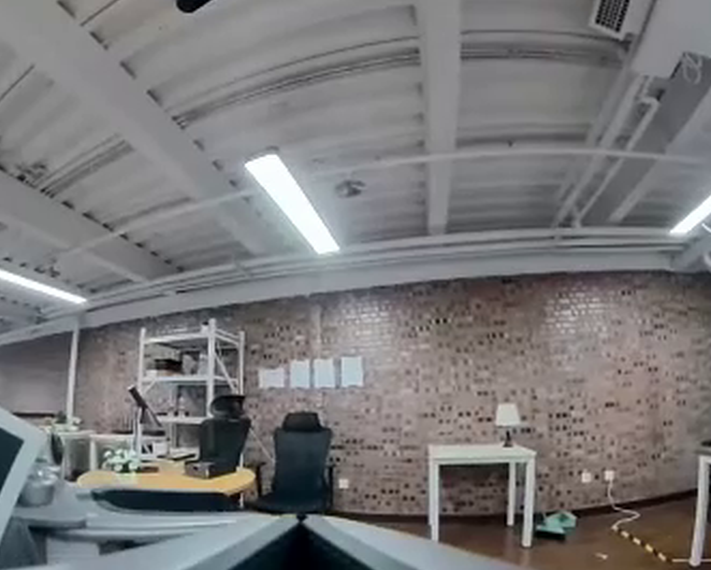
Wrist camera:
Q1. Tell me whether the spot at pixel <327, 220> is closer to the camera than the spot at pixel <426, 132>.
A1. no

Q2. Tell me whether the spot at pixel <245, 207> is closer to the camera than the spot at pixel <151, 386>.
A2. yes

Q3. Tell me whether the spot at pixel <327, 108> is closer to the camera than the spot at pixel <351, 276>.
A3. yes

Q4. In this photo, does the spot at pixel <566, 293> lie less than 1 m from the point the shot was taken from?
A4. no

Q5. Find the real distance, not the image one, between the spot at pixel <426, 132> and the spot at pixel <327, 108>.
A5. 0.64 m

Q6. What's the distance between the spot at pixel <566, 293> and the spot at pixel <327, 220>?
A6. 2.44 m

